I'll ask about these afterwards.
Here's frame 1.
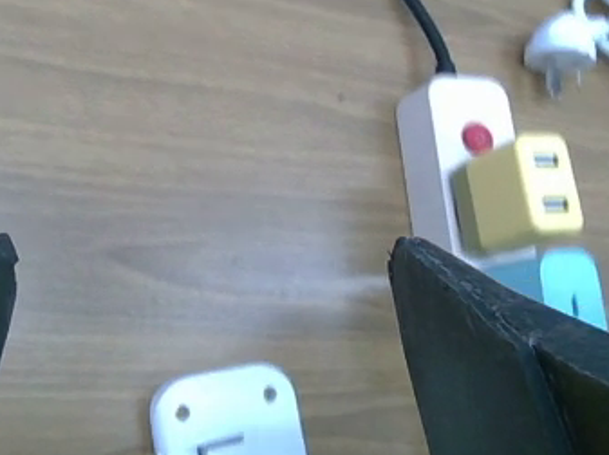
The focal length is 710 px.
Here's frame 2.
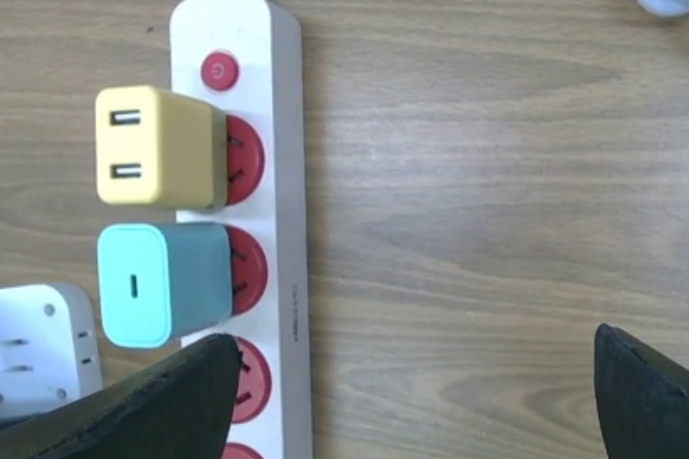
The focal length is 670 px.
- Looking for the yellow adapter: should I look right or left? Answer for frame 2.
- Left
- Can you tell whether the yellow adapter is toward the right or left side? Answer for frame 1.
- Right
